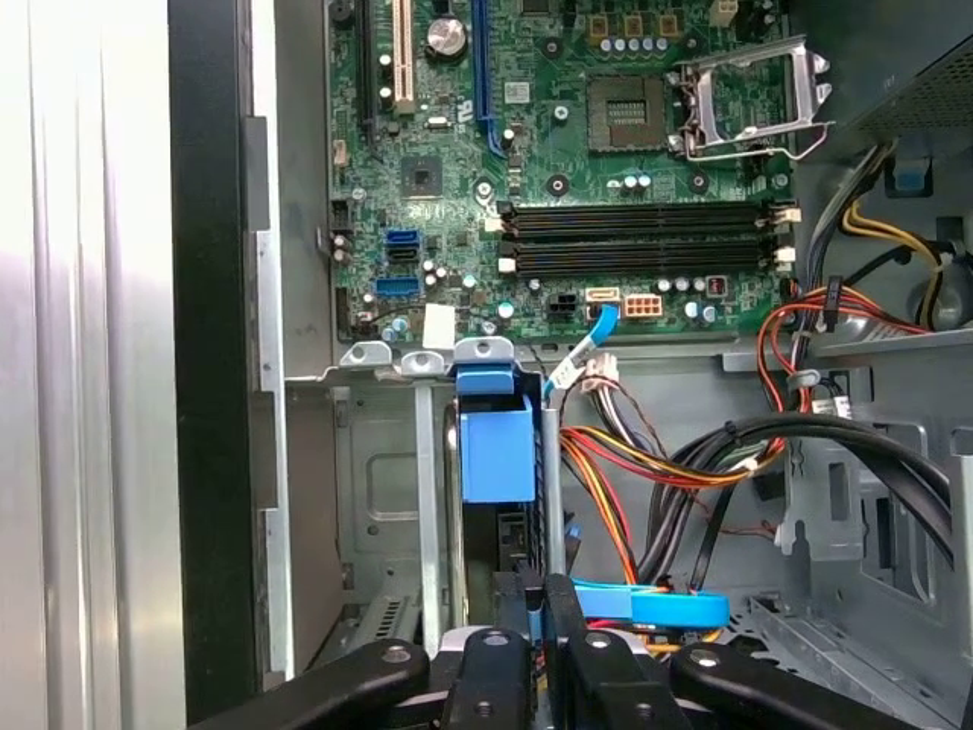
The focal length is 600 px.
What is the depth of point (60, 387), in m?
0.34
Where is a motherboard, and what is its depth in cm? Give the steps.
Position in the image: (519, 189)
Edges: (330, 173), (789, 173)
Size in pixels = 789 - 330 = 459 px
True size ≈ 25.0 cm
Depth = focal length × true size / size in pixels = 600 × 25.0 / 459 = 32.7 cm
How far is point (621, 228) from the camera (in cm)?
32.0
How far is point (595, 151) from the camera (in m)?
0.33
